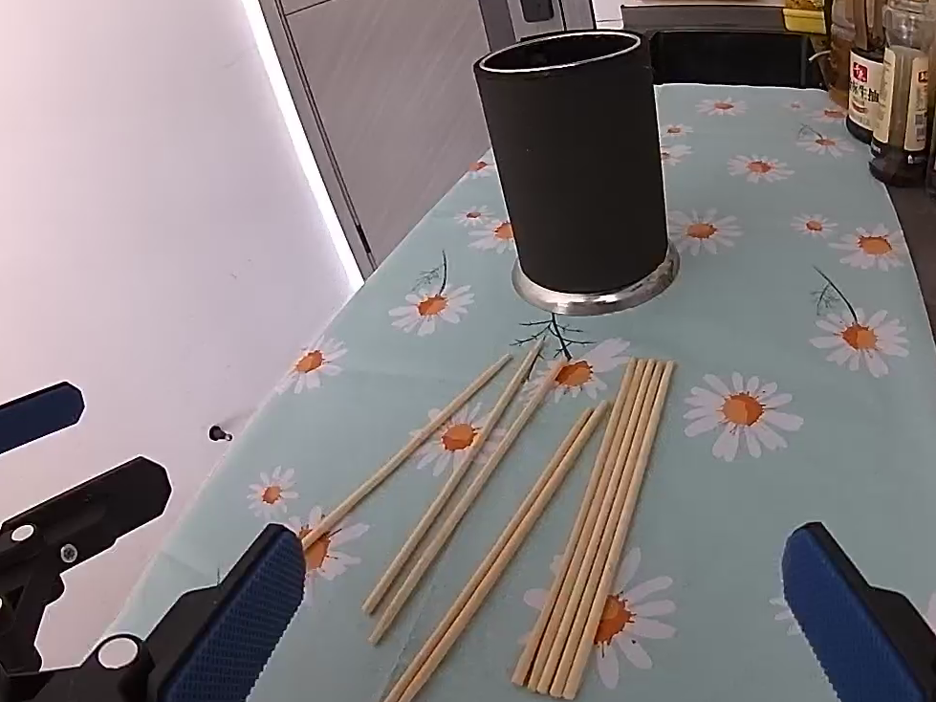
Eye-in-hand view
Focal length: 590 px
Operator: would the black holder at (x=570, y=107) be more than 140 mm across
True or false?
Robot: False
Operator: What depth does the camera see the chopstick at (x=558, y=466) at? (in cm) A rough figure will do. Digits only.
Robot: 29
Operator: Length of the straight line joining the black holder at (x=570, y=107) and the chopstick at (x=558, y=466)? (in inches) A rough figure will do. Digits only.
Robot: 8
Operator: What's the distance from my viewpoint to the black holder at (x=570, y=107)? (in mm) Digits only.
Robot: 298
